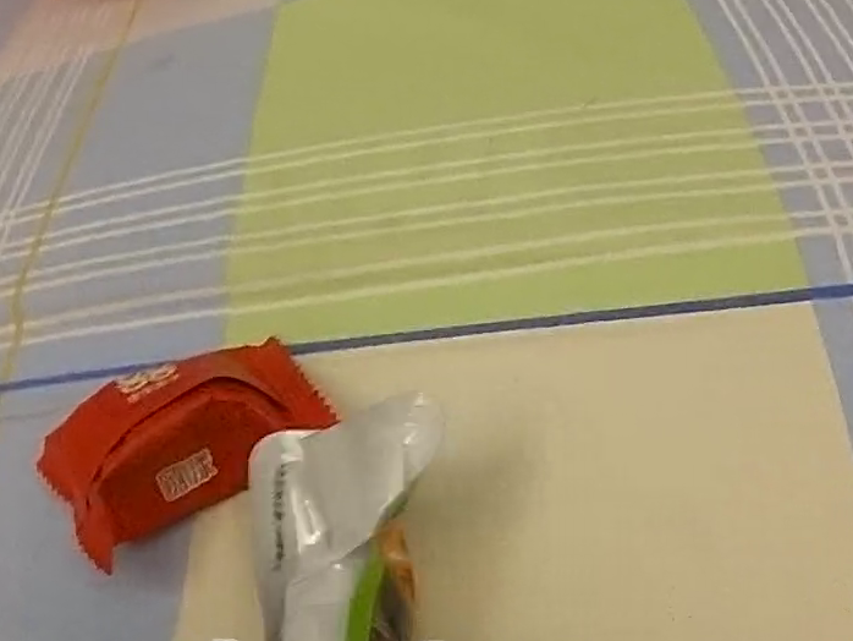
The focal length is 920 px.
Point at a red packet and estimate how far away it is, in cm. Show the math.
Position in the image: (149, 447)
Edges: (69, 502), (294, 362)
Apparent size = sqrt((294 - 69)^2 + (502 - 362)^2) = 265 px
Real size ≈ 6.2 cm
Distance from the camera = focal length * real size / apparent size = 920 * 6.2 / 265 = 21.5 cm
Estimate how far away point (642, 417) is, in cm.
19.0
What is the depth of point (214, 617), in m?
0.20
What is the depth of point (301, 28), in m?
0.32
